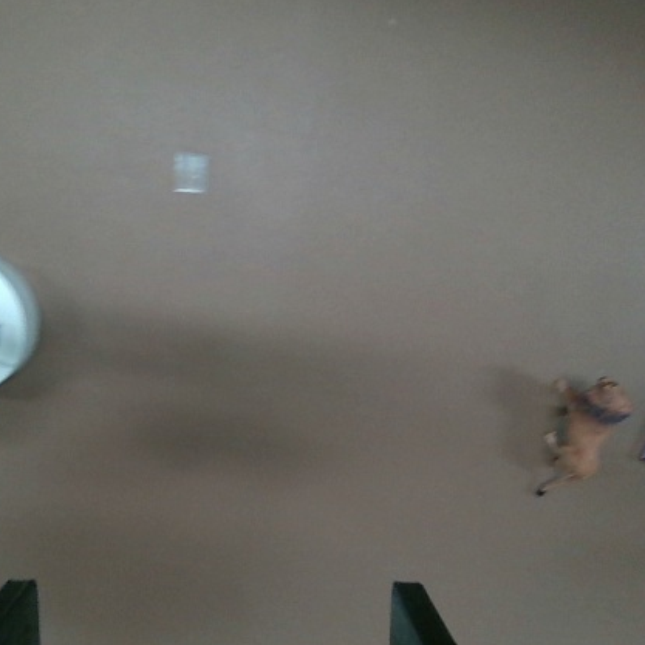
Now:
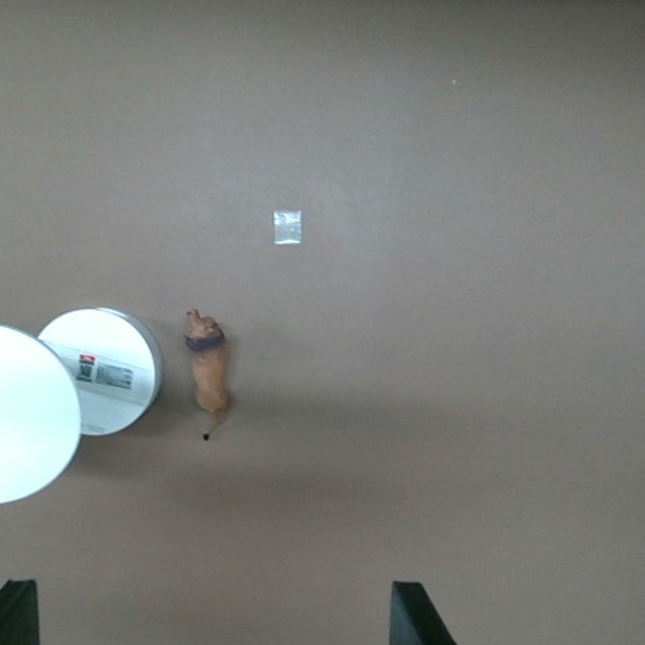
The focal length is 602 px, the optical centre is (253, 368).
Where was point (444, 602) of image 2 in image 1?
[334, 588]
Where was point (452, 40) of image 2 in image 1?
out of view
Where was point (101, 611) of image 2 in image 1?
out of view
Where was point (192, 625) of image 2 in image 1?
[64, 604]
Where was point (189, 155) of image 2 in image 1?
[79, 74]
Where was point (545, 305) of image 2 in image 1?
[465, 285]
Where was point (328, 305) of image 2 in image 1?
[232, 266]
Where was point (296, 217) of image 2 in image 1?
[201, 162]
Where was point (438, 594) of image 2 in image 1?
[328, 580]
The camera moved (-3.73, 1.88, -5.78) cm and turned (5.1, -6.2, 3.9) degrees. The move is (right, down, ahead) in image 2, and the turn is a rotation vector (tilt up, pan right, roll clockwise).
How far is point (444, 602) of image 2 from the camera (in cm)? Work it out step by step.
Match in image 1: (334, 588)
Lens distortion: small
Without the rotation = (334, 588) rotated by (-5.1, 6.2, -3.9) degrees = (424, 648)
Parallax in y = 648 - 602 = 46 px
Pixels from centre = 648 - 368 = 280 px
Depth = (focal length · move down - pixels from centre · move ahead) / parallax = (602 · 1.88 - 280 · (-5.78)) / 46 = (1131.76 - (-1618.4)) / 46 = 2750.16 / 46 = 59.8 cm
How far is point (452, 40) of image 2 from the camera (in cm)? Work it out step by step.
Match in image 1: out of view, so can't triangulate
Estimated depth ≈ 52.3 cm
